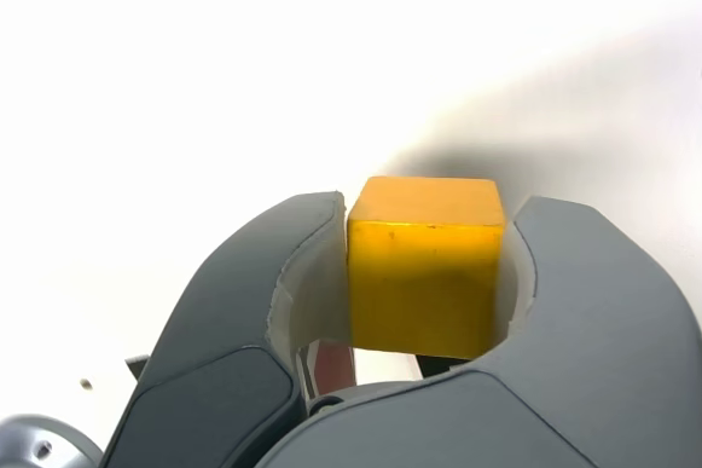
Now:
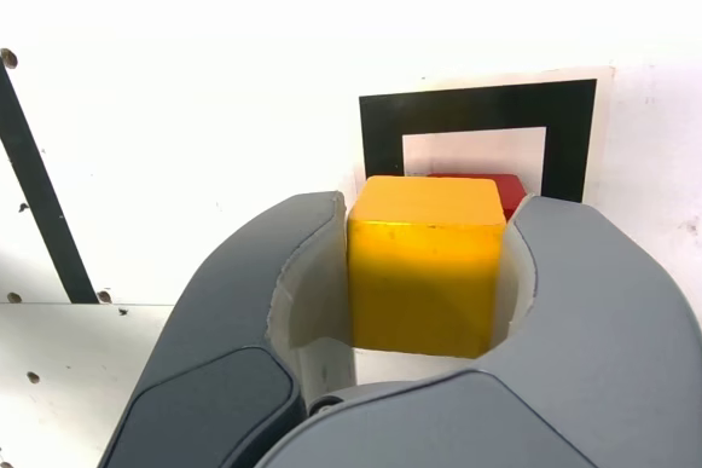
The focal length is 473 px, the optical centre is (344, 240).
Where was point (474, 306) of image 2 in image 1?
moved
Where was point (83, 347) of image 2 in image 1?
out of view
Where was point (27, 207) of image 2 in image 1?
hidden
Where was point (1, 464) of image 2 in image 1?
out of view
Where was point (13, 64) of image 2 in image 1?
hidden
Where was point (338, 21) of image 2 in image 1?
hidden
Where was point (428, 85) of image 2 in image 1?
hidden
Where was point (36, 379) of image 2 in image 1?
out of view
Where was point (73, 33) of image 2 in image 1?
hidden
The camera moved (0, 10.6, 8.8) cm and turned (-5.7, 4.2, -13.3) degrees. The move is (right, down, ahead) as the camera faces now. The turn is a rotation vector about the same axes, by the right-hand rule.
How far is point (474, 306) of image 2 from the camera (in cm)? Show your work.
In image 1: it moved, so can't triangulate
Depth by eye: about 11.5 cm
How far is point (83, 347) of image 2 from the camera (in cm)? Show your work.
In image 1: out of view, so can't triangulate
Depth by eye: about 30.4 cm
